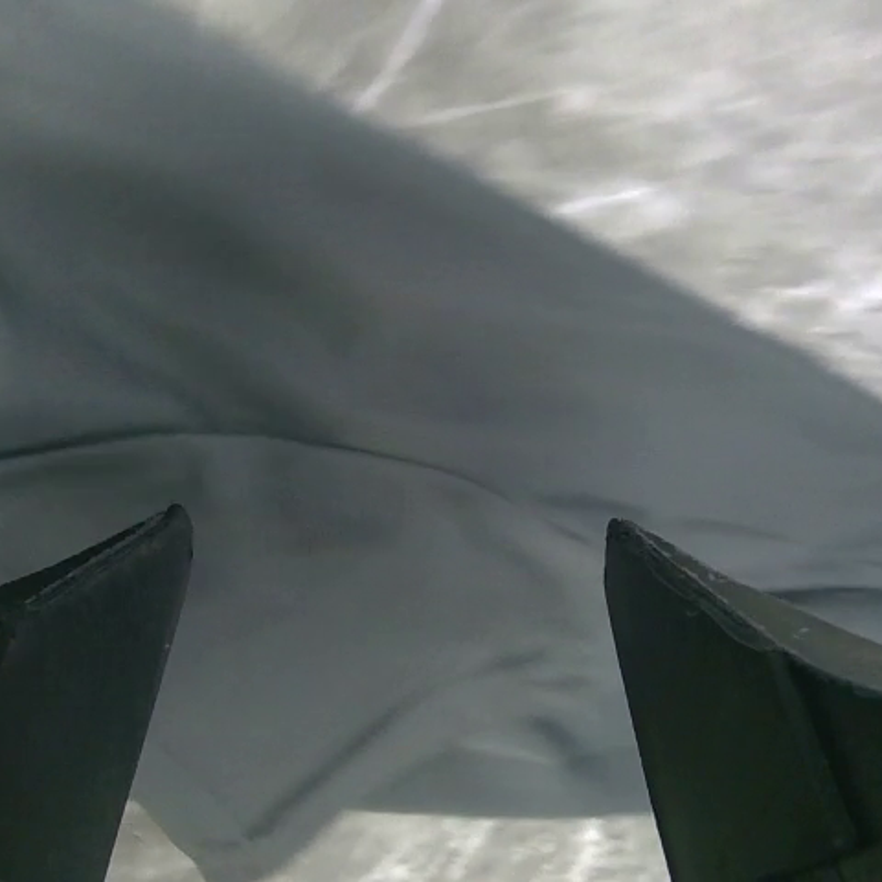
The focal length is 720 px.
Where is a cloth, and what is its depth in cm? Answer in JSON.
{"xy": [146, 280], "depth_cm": 15.4}
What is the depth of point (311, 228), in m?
0.165
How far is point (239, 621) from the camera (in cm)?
20.1
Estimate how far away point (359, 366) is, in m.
0.184
